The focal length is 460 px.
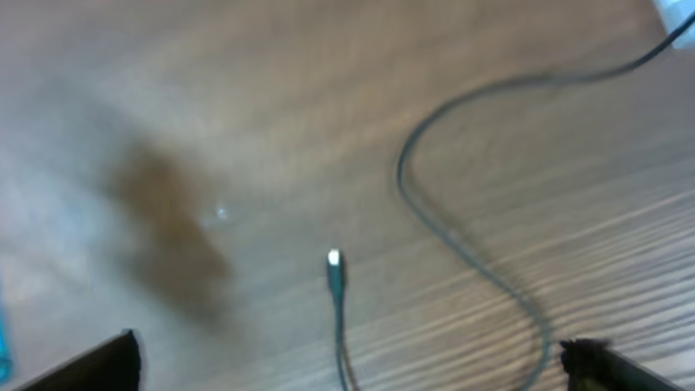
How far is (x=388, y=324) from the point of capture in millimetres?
364

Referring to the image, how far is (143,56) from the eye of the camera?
1.291 feet

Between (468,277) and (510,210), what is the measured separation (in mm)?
59

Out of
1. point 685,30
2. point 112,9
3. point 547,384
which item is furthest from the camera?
point 112,9

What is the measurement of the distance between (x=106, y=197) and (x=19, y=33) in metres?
0.171

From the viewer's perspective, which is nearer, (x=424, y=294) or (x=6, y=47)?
(x=424, y=294)

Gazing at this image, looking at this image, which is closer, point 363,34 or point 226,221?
point 363,34

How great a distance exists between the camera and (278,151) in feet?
1.228

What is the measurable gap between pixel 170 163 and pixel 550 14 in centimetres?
32.1

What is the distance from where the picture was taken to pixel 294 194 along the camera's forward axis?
373 millimetres

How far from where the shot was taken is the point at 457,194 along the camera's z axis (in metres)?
0.350

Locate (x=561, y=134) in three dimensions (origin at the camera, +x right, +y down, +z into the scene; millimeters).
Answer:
(157, -44, 335)

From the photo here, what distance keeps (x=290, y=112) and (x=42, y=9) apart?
25.0cm

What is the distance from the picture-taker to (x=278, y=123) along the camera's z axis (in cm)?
37.3

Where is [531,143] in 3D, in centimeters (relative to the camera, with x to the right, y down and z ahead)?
(13.6, -3.9, 33.9)

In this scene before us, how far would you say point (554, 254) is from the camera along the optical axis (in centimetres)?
33.9

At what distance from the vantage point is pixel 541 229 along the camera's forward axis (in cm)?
34.0
